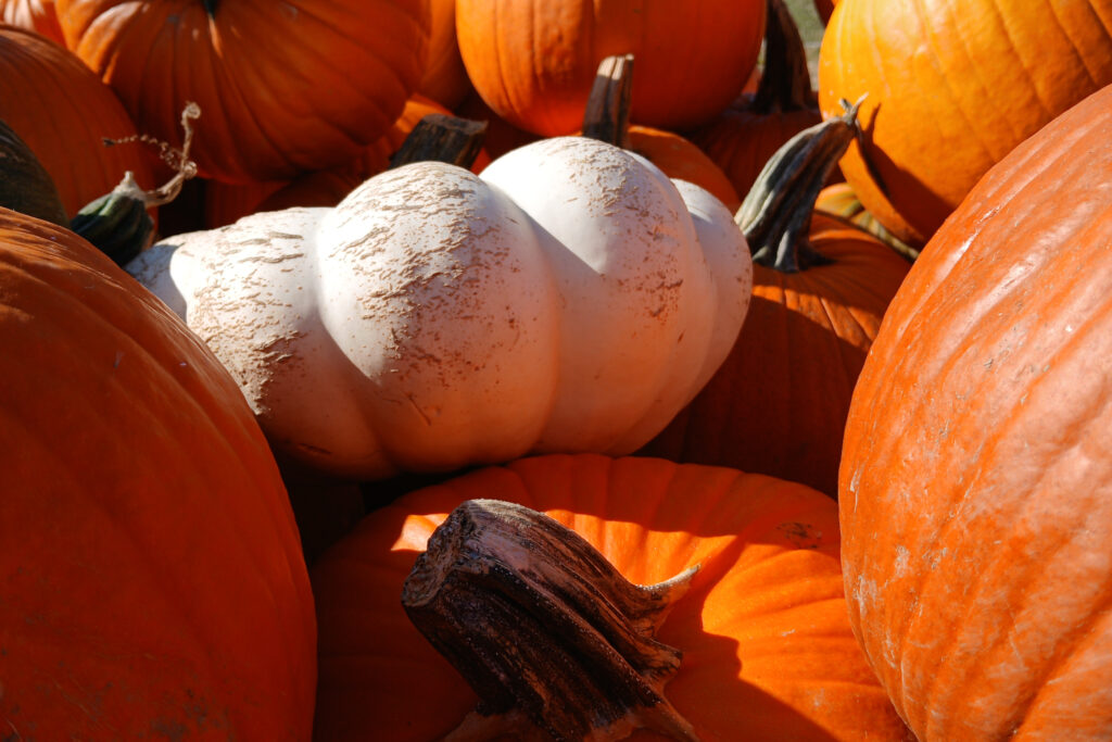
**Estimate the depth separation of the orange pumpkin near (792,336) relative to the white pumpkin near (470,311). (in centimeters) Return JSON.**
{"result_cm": 16.9}

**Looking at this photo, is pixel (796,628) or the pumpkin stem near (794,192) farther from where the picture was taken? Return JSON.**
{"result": "pumpkin stem near (794,192)"}

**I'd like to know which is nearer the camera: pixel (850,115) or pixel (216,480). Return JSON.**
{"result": "pixel (216,480)"}

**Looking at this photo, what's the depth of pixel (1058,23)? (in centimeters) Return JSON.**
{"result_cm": 73.1}

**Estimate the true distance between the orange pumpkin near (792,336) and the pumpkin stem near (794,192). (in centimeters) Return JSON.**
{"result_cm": 9.0}

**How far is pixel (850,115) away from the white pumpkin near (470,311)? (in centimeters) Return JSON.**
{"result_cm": 30.7}

